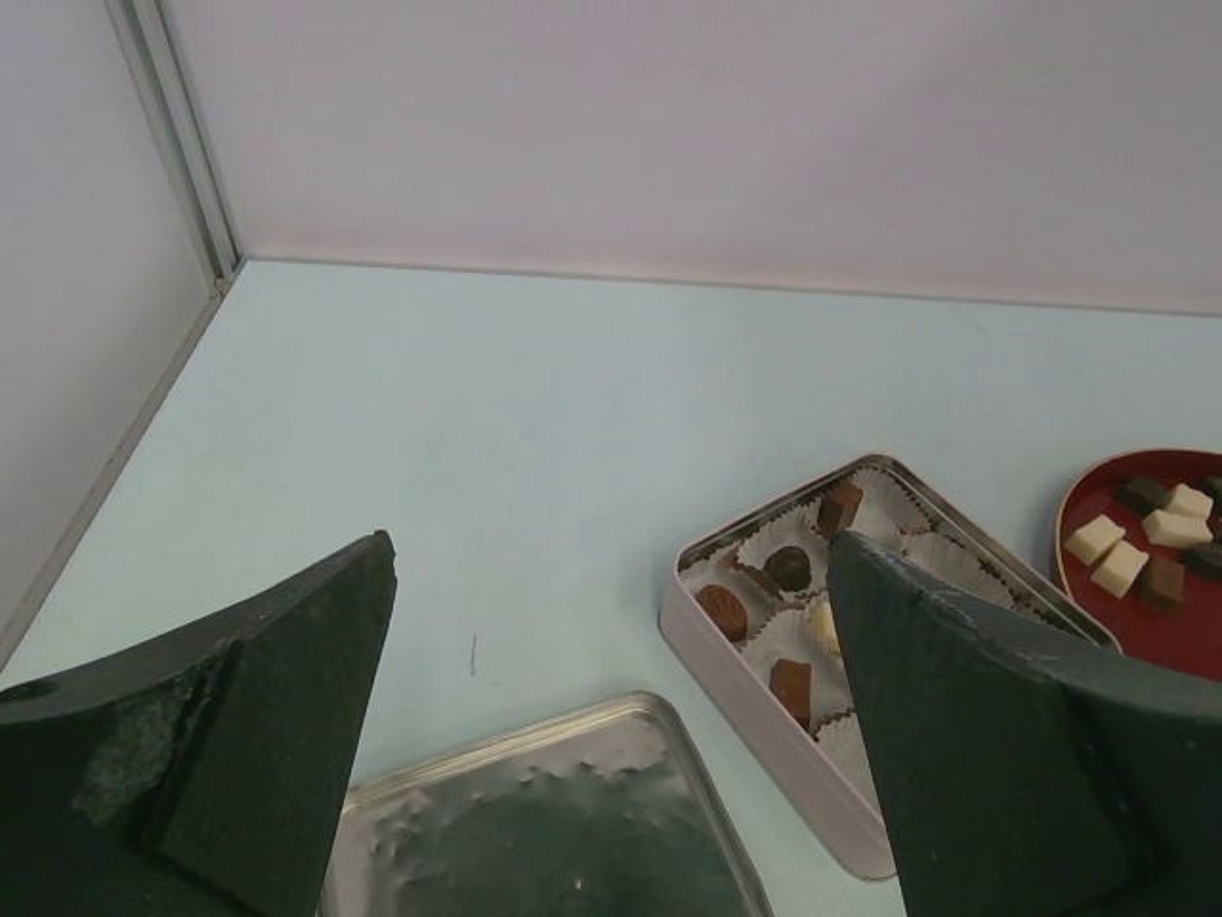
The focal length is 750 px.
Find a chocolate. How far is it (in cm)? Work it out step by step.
Position in the image: (837, 511)
Edges: (818, 530), (858, 489)
Span in the image = √((858 - 818)² + (530 - 489)²) = 57 px
True span ≈ 3.6 cm
Distance from the camera = focal length × true span / span in the image = 750 × 3.6 / 57 = 47.4 cm
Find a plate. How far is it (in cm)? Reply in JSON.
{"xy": [1180, 640], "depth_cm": 45.6}
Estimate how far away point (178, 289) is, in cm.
62.6
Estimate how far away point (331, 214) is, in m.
0.656
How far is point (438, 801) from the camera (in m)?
0.357
